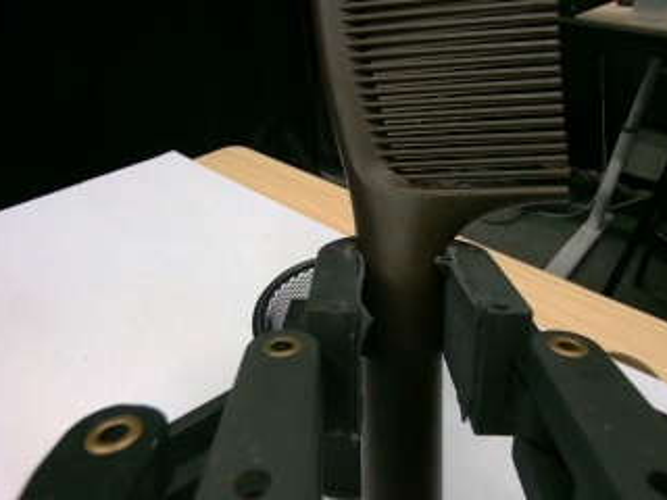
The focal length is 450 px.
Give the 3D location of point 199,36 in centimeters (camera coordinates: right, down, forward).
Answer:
(-37.3, -59.7, 128.5)

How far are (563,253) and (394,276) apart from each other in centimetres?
153.6

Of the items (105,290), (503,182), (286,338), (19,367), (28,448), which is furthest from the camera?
(105,290)

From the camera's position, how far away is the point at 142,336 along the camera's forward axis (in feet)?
1.106

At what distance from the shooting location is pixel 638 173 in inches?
54.20

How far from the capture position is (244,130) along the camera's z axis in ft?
5.148

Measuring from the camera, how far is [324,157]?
1936 mm

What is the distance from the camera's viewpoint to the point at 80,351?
0.328 metres

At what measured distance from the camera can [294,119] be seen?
1.718m

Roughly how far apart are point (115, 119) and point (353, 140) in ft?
4.054

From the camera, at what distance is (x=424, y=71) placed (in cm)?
9.5

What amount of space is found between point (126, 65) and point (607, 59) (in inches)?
57.58

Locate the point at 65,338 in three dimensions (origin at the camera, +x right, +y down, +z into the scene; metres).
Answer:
(-0.192, 0.064, 0.338)

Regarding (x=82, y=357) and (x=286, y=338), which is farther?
(x=82, y=357)

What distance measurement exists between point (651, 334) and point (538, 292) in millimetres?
91

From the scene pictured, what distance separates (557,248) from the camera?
1.533 meters

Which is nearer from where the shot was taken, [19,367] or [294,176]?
[19,367]

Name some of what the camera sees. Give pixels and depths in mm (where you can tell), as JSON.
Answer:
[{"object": "cup", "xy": [286, 298]}, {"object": "comb", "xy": [453, 84], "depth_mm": 94}]
